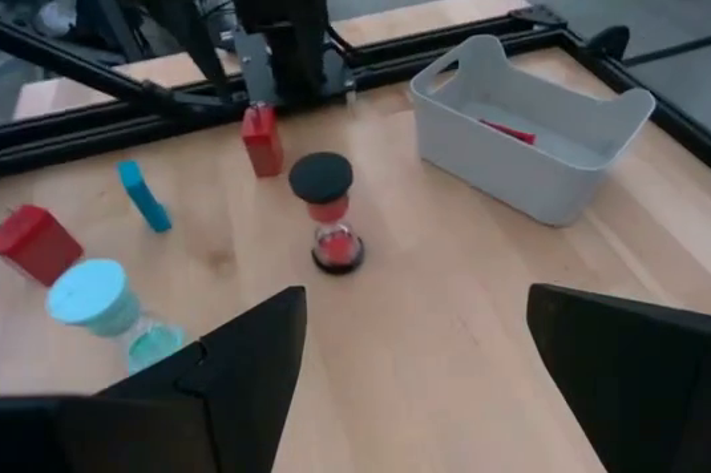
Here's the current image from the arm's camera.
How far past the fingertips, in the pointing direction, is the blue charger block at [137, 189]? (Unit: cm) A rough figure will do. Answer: 26
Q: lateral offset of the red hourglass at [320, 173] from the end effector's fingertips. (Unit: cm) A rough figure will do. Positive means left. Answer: 5
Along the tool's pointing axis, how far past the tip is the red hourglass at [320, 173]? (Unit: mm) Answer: 210
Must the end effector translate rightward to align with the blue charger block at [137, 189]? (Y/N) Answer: N
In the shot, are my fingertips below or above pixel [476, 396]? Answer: above
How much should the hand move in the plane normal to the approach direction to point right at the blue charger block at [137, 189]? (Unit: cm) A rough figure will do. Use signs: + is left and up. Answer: (22, -4)
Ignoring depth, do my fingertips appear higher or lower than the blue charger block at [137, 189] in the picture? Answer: lower
